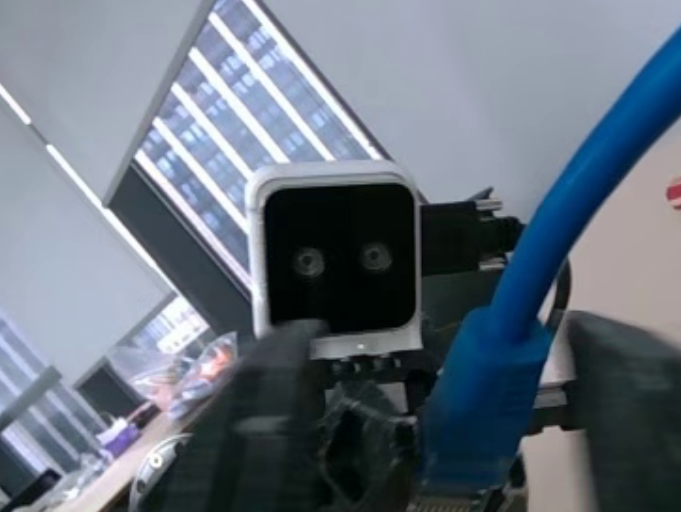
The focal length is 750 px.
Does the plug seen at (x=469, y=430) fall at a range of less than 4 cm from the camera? Nope
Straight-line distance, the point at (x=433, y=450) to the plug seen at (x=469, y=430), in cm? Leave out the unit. 0.8
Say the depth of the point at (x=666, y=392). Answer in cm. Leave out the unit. 7.7
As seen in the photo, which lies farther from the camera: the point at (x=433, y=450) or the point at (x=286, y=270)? point at (x=286, y=270)
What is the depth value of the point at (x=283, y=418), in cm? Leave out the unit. 8.0
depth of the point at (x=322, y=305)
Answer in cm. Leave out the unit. 20.5
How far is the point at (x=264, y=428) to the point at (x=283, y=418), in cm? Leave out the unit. 0.3
